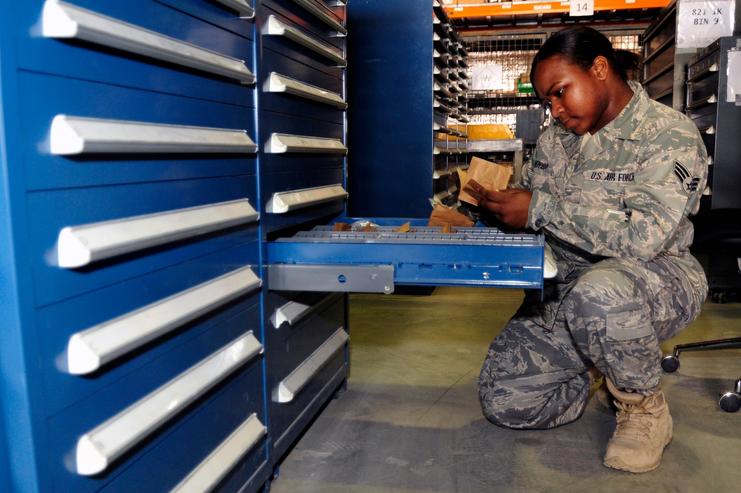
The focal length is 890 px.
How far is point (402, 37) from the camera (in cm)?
364.1
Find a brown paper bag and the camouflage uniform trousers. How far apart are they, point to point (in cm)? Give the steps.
Brown paper bag: pixel (484, 177), depth ≈ 225.2 cm
Camouflage uniform trousers: pixel (585, 343), depth ≈ 209.6 cm
Offset in the image plane ≈ 45.7 cm
Depth offset = 225.2 - 209.6 = 15.6 cm
Total distance = √(offset in the image plane² + depth offset²) = √(45.7² + 15.6²) = 48.3 cm
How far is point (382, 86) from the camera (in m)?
3.691
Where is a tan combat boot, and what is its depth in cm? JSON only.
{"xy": [638, 431], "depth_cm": 207.7}
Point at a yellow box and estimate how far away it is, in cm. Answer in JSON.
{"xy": [489, 132], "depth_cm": 478.7}
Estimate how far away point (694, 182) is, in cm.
206.7
